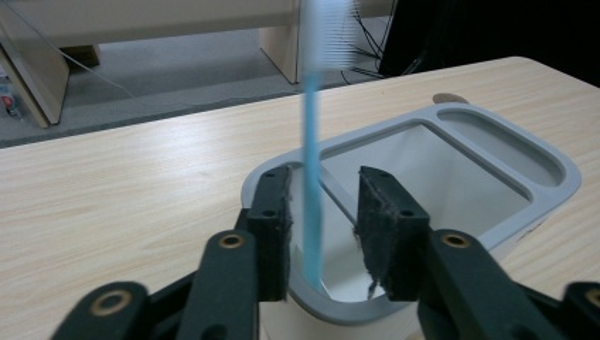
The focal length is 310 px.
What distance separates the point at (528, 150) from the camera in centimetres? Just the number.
15.5
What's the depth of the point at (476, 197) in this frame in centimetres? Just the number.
15.4
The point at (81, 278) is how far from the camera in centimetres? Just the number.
20.4
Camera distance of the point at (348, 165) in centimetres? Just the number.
15.9
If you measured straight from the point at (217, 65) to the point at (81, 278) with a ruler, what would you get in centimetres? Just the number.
184.4
